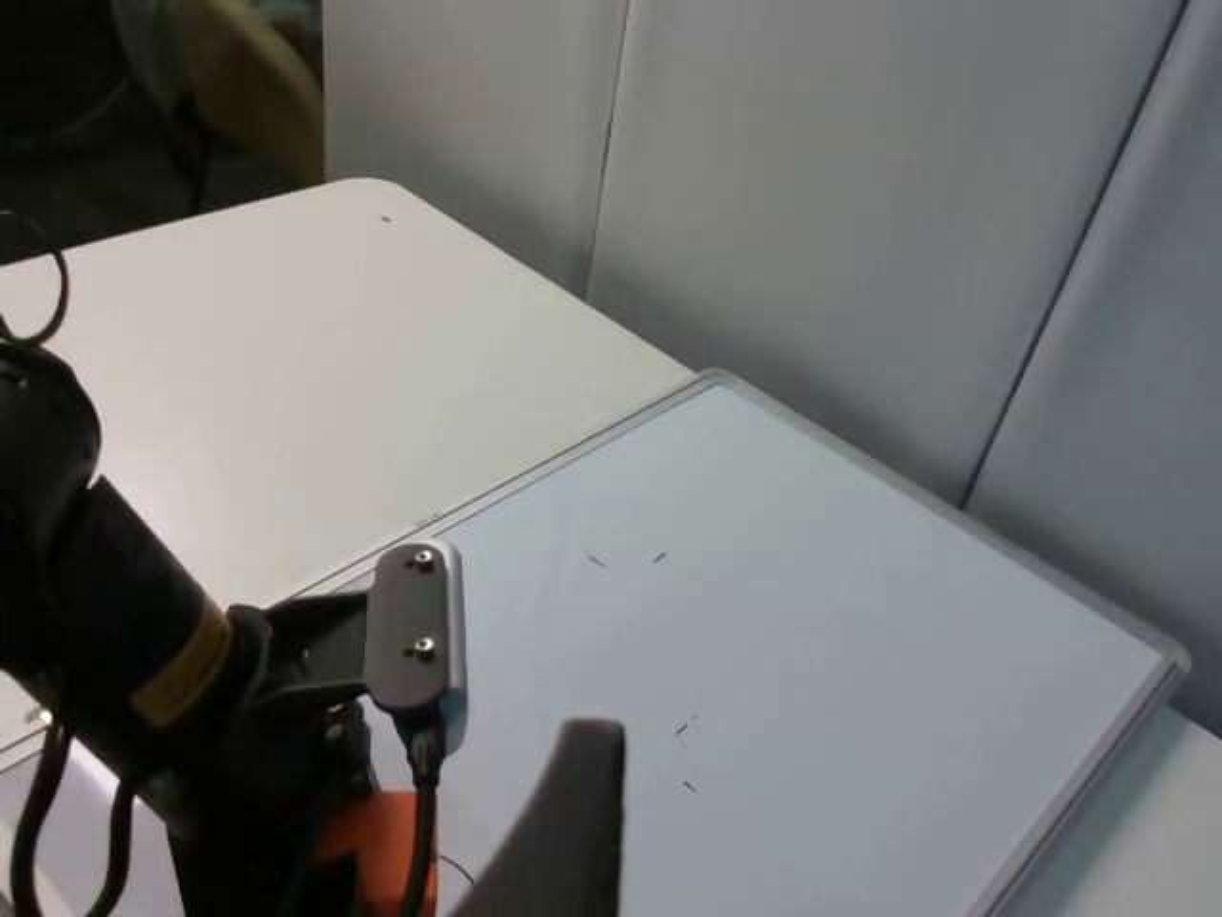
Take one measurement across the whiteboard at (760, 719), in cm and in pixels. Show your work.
Actual size: about 38.7 cm
Edges: (435, 523), (1018, 876)
Apparent size = sqrt((1018 - 435)^2 + (876 - 523)^2) = 682 px
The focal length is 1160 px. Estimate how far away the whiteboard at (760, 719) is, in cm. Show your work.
Distance = focal length * actual size / apparent size = 1160 * 38.7 / 682 = 65.8 cm
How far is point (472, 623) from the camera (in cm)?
67.2
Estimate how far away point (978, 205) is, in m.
0.76
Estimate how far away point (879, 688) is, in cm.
68.2
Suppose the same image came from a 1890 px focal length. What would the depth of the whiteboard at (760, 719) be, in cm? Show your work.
Distance = focal length * actual size / apparent size = 1890 * 38.7 / 682 = 107.2 cm
